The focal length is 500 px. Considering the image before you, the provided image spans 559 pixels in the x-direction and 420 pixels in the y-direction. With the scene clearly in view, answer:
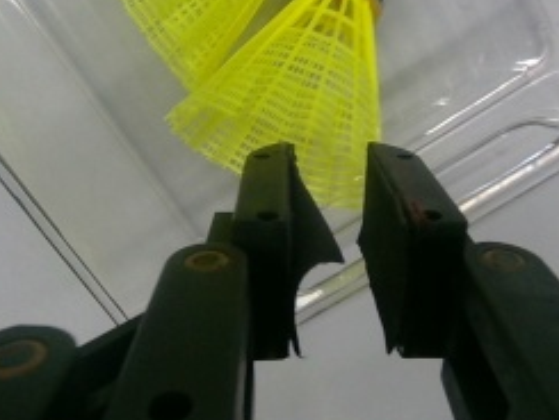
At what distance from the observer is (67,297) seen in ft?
0.664

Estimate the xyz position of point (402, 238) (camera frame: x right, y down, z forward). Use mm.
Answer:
(22, 5, 87)

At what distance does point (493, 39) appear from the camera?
175mm

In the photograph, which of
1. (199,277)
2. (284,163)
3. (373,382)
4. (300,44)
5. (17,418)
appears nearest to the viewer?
(17,418)

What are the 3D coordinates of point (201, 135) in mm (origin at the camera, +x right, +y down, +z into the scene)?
(-22, -22, 147)

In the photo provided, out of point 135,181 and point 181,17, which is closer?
point 181,17

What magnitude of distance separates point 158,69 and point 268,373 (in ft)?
0.427

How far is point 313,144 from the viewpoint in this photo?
0.141 metres

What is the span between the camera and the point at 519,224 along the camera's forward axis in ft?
0.636

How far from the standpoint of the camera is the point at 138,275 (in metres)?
0.200

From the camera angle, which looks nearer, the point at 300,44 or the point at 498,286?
the point at 498,286

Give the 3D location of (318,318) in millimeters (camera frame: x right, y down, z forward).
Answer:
(16, 45, 205)

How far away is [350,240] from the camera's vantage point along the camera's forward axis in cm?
19.6

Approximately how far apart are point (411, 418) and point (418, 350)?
15.0 centimetres

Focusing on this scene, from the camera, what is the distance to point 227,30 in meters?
0.148

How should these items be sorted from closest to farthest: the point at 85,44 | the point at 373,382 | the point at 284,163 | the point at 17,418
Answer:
1. the point at 17,418
2. the point at 284,163
3. the point at 85,44
4. the point at 373,382

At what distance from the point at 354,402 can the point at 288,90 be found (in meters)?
0.144

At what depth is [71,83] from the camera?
0.180m

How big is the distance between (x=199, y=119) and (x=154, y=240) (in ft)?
0.222

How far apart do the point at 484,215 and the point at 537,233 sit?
2.4 cm

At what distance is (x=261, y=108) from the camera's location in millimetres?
139

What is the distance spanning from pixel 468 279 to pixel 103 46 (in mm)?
152

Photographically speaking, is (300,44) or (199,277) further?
(300,44)
